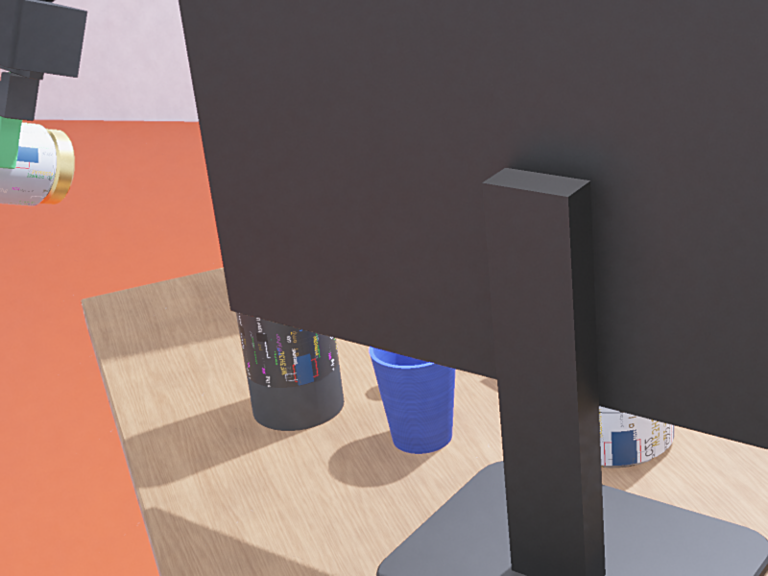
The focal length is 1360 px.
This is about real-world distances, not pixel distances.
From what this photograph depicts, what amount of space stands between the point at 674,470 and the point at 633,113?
0.35 m

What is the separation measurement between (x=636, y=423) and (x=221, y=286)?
518 millimetres

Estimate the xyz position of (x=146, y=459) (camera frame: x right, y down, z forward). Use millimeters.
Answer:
(-187, 135, 1067)

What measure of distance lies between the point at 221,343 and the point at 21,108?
1.104 feet

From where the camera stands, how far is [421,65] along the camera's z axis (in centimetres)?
78.9

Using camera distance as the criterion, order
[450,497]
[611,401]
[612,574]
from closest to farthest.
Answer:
[611,401]
[612,574]
[450,497]

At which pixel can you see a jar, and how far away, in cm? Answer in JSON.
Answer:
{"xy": [38, 168], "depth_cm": 101.2}

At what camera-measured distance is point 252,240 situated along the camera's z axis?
93.8 centimetres

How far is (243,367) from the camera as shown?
118.9 centimetres

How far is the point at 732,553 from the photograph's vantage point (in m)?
0.87

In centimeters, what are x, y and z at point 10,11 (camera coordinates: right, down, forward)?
(-25.6, -18.9, 92.8)

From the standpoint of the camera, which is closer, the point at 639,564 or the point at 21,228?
the point at 639,564

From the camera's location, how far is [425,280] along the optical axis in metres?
0.86

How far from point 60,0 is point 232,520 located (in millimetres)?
4077

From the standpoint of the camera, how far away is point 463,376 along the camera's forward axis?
113.4cm

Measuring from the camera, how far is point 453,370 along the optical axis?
1.01m

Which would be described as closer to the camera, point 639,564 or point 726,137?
point 726,137

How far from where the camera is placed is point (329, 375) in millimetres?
1080
